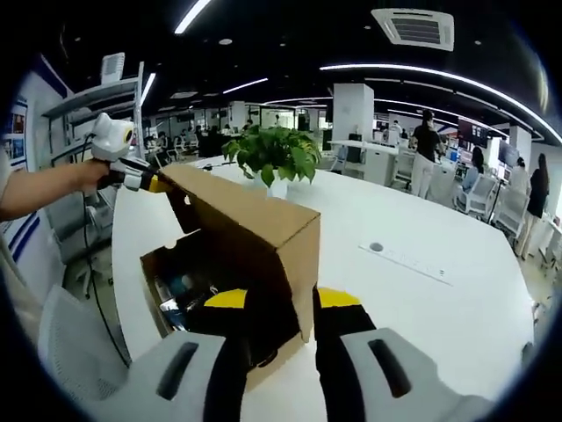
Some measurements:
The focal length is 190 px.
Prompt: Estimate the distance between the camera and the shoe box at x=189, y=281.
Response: 11.9 in

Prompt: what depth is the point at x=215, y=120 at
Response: 228.6 in

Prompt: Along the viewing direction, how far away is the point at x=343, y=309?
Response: 3.1 in

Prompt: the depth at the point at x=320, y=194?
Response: 31.3 in

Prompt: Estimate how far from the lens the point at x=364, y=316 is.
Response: 2.7 in

